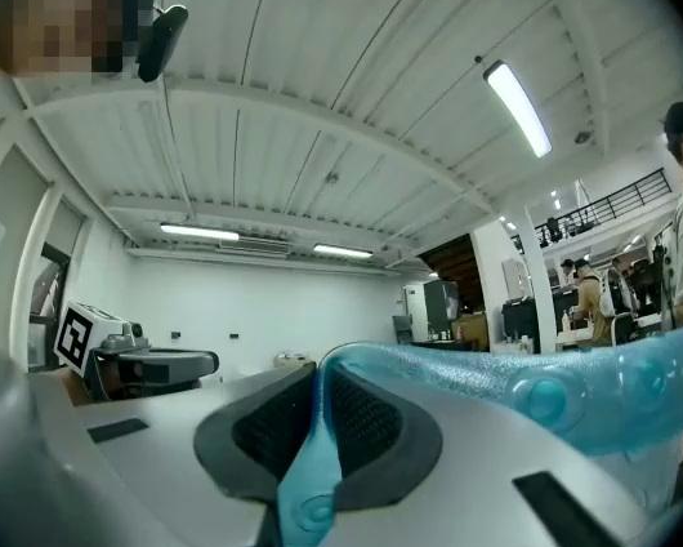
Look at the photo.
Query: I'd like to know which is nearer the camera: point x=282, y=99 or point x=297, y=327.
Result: Point x=282, y=99
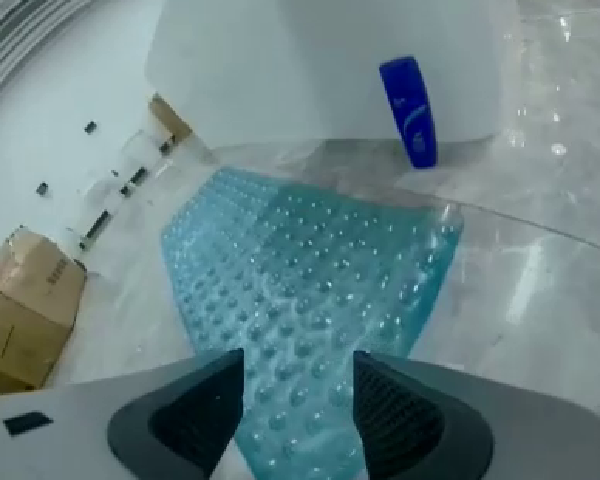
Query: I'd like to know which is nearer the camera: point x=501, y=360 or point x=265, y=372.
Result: Point x=501, y=360
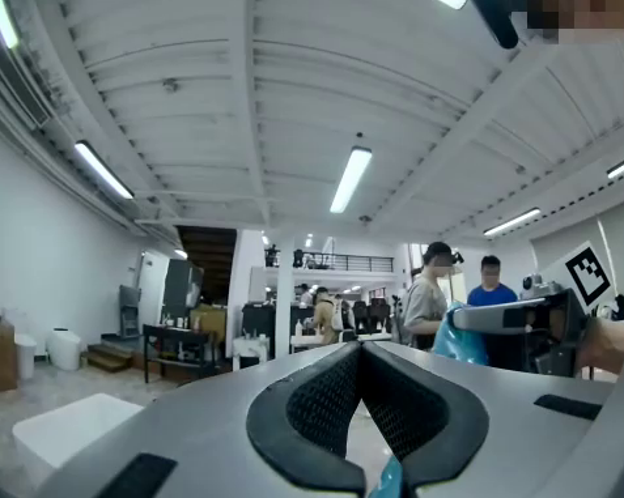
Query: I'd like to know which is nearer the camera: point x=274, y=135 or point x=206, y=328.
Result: Point x=274, y=135
